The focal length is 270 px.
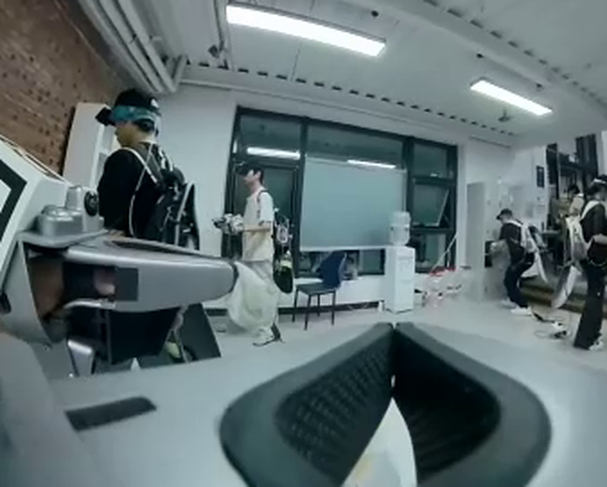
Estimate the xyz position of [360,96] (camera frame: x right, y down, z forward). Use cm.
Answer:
(67.1, -197.5, 324.7)

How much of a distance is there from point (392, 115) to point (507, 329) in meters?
3.123

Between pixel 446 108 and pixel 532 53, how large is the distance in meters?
1.690

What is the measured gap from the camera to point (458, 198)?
3834 mm

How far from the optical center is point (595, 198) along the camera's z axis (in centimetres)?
143.8

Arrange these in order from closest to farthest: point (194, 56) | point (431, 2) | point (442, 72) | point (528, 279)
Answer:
1. point (431, 2)
2. point (442, 72)
3. point (194, 56)
4. point (528, 279)

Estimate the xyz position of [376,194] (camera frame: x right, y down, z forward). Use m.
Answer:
(1.048, -0.705, 3.839)

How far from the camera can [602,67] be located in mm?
1212

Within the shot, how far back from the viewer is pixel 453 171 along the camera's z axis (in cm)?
390.7

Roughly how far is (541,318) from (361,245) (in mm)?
2599

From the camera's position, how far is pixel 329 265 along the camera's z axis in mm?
3170

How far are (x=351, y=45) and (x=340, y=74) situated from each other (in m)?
1.175

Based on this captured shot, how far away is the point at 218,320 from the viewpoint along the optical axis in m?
3.118

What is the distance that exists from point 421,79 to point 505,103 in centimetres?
133.7

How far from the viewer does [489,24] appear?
1377 mm

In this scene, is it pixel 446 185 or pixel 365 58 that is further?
pixel 446 185

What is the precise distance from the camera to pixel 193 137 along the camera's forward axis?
322.2cm

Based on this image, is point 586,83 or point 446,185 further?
point 446,185

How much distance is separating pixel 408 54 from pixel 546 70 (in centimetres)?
150.6

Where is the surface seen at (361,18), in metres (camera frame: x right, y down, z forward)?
(0.363, -1.868, 1.767)

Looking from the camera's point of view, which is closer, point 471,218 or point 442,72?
point 442,72

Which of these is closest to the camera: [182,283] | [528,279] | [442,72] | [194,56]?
[182,283]

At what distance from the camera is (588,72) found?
4.566ft
